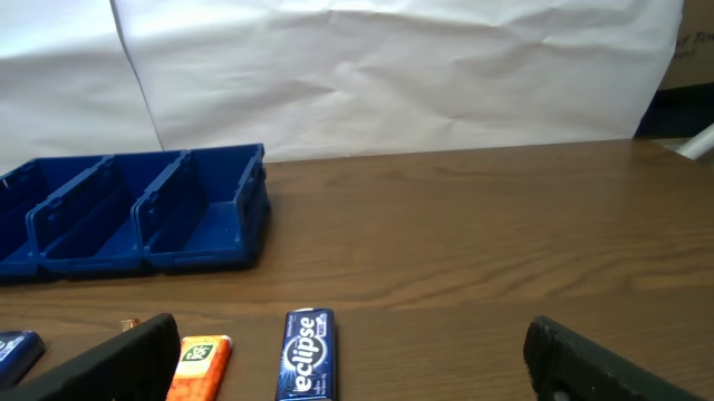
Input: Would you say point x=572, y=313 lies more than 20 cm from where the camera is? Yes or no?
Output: yes
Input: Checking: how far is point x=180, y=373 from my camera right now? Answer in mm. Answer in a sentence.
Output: In camera coordinates, point x=180, y=373 has a depth of 262 mm.
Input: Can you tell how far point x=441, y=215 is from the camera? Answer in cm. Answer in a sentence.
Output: In camera coordinates, point x=441, y=215 has a depth of 45.8 cm.
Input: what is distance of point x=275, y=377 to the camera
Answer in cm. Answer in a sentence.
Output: Point x=275, y=377 appears at a camera distance of 27.4 cm.
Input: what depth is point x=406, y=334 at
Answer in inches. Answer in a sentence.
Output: The camera sees point x=406, y=334 at a depth of 11.9 in.
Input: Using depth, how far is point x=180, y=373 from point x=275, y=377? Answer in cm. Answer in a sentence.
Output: The direct distance between point x=180, y=373 and point x=275, y=377 works out to 6.8 cm.
